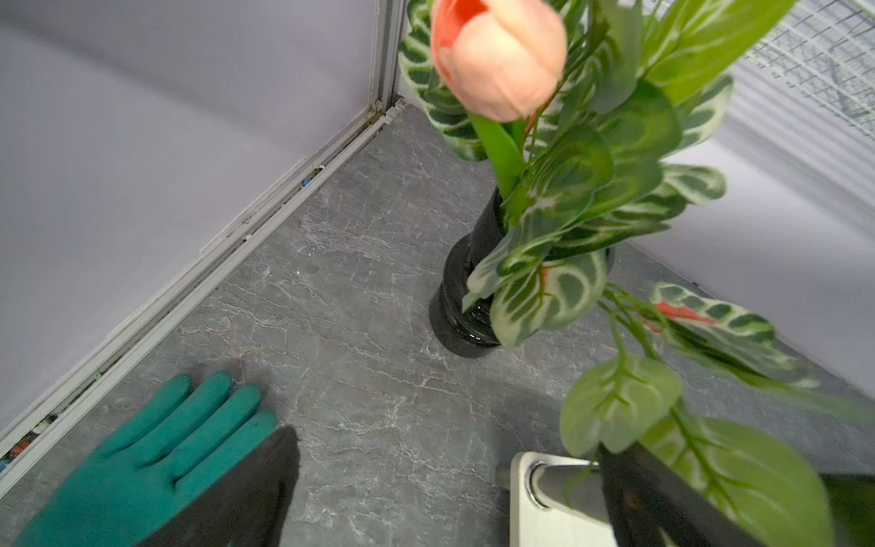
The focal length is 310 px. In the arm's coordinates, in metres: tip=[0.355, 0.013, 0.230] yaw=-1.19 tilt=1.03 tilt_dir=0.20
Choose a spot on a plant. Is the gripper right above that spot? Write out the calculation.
Plant: pixel (568, 189)
Spot straight below the gripper: (369, 457)
Gap right in the image ≈ 0.031 m
Gap up in the image ≈ 0.070 m
Image right, in the arm's axes = (cos(yaw), sin(yaw)) = (cos(-1.19), sin(-1.19)) = (0.372, -0.928)
Image up, in the arm's axes = (-sin(yaw), cos(yaw)) = (0.928, 0.372)
Move = gap right × image right + gap up × image up = 0.031 × (0.372, -0.928) + 0.070 × (0.928, 0.372) = (0.076, -0.003) m
Target = tip + move = (0.355, 0.013) + (0.076, -0.003) = (0.431, 0.010) m
Distance to move = √(0.076² + (-0.003)²) = 0.076 m
Lined up (within 0.02 m)? 0.076 ≥ 0.02, so no
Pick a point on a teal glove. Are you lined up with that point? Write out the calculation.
Teal glove: pixel (141, 463)
Spot straight below the gripper: (369, 457)
Gap right in the image ≈ -0.158 m
Gap up in the image ≈ -0.005 m
Image right, in the arm's axes = (cos(yaw), sin(yaw)) = (cos(-1.19), sin(-1.19)) = (0.372, -0.928)
Image up, in the arm's axes = (-sin(yaw), cos(yaw)) = (0.928, 0.372)
Move = gap right × image right + gap up × image up = -0.158 × (0.372, -0.928) + (-0.005) × (0.928, 0.372) = (-0.063, 0.145) m
Target = tip + move = (0.355, 0.013) + (-0.063, 0.145) = (0.292, 0.158) m
Distance to move = √((-0.063)² + 0.145²) = 0.158 m
Lined up (within 0.02 m)? 0.158 ≥ 0.02, so no
